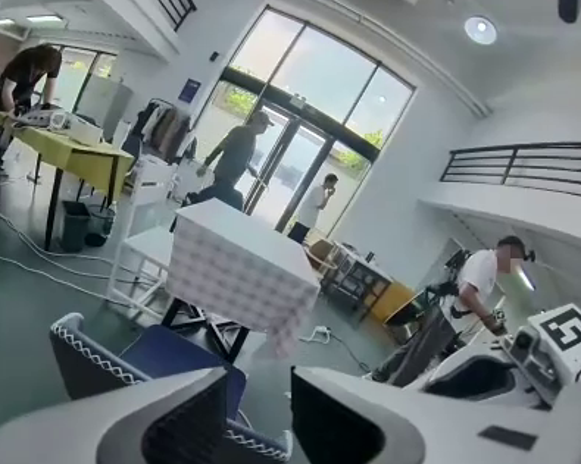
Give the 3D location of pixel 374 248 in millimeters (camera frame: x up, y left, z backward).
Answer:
(-324, -1730, -4488)

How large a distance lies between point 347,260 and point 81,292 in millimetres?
3219

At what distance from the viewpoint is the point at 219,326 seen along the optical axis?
54.19 inches

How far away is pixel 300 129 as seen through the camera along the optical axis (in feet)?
14.269

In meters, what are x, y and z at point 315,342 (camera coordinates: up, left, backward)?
(-1.038, -0.254, -1.931)

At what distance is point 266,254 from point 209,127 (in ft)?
13.735

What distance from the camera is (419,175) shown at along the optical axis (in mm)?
4308

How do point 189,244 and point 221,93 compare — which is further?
point 221,93

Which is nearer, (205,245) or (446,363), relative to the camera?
(446,363)

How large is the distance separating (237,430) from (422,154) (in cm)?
525.3

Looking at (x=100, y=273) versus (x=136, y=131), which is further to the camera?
(x=136, y=131)

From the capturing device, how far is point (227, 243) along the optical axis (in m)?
0.870

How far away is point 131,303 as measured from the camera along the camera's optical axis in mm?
1054

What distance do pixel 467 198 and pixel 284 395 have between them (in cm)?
408.5

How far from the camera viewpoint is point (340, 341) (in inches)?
87.77

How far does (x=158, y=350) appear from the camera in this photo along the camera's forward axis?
0.573 metres

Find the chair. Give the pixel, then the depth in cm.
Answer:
(136, 356), 50.1 cm

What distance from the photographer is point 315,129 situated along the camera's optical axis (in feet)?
14.255
